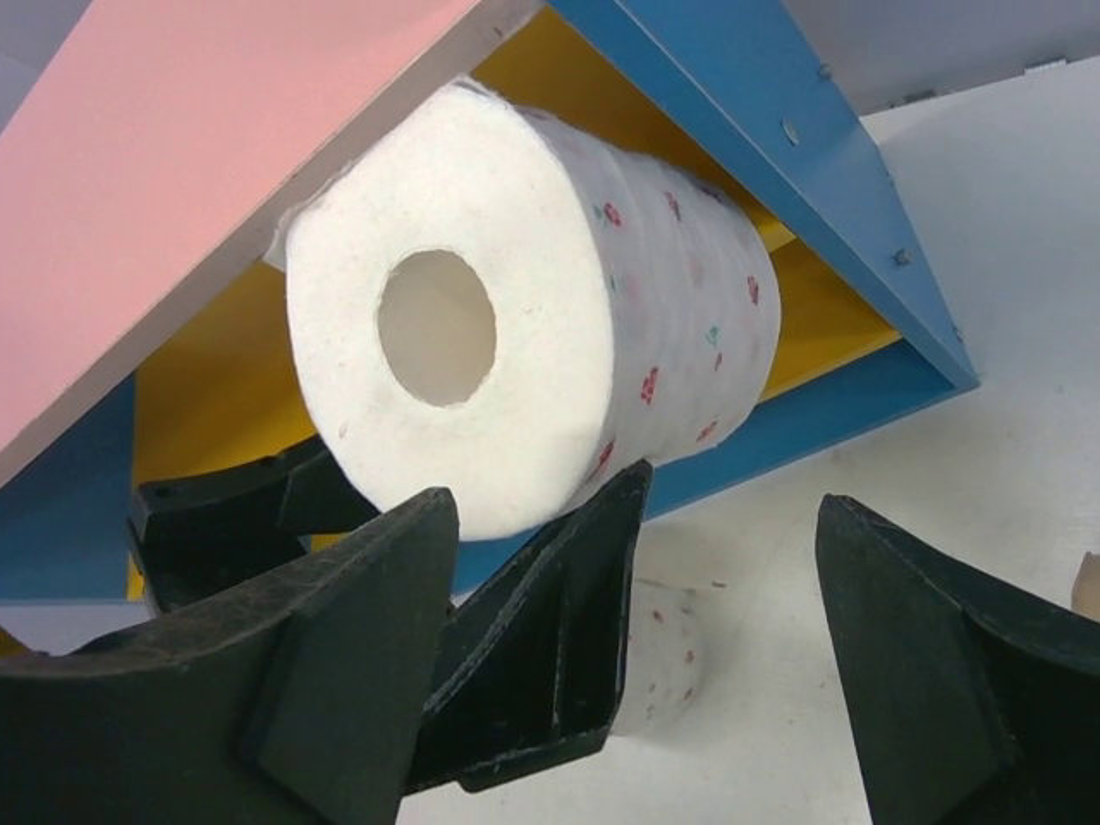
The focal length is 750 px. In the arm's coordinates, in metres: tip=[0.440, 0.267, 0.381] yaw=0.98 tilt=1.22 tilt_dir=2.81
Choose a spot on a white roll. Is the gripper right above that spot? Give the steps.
White roll: at (535, 305)
Where the gripper would land: (1000, 573)
Error right in the picture ≈ -0.023 m
Error up in the picture ≈ 0.046 m
Picture right, in the arm's axes = (cos(yaw), sin(yaw)) = (cos(0.98), sin(0.98)) = (0.557, 0.830)
Picture up, in the arm's axes = (-sin(yaw), cos(yaw)) = (-0.830, 0.557)
Move = error right × picture right + error up × picture up = -0.023 × (0.557, 0.830) + 0.046 × (-0.830, 0.557) = (-0.051, 0.007) m
New position = tip + move = (0.440, 0.267) + (-0.051, 0.007) = (0.389, 0.274) m
Distance to move = √((-0.051)² + 0.007²) = 0.051 m
Lined up (within 0.02 m)? 0.051 ≥ 0.02, so no
